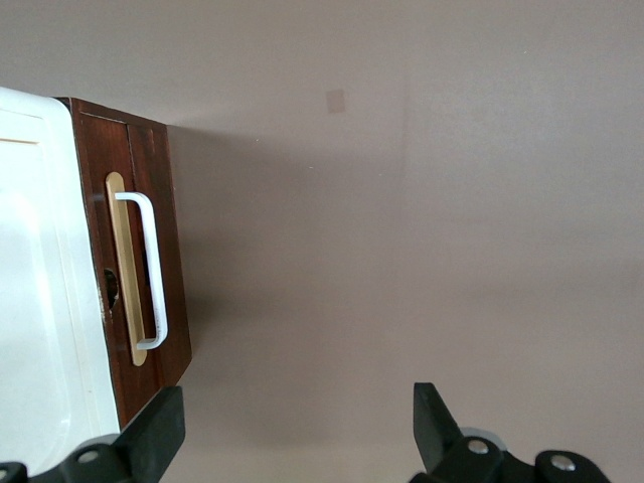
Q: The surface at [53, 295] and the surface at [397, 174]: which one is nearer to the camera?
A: The surface at [53, 295]
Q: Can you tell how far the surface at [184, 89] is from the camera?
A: Roughly 20.2 inches
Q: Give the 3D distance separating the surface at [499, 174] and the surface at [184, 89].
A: Roughly 17.4 inches
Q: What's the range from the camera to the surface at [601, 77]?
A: Roughly 20.3 inches
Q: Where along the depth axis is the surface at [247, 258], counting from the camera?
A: Roughly 22.2 inches
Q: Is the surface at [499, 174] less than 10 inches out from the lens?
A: No
